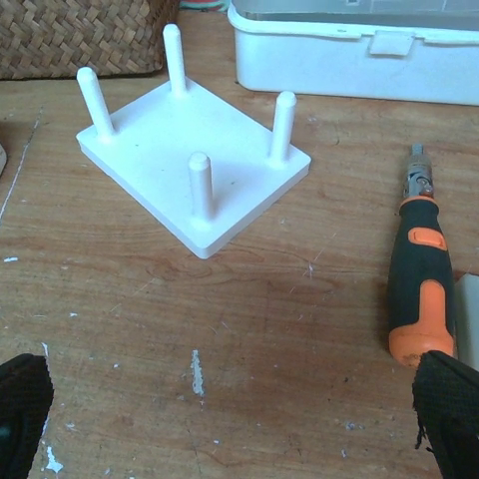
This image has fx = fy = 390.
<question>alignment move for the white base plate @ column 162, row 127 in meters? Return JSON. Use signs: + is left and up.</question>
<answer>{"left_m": 0.062, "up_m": 0.008}</answer>
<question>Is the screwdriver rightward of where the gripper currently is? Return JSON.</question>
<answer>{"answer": true}</answer>
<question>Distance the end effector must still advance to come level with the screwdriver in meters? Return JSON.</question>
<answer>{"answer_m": 0.127}</answer>
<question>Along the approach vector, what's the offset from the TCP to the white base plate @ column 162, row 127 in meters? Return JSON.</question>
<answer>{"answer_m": 0.264}</answer>
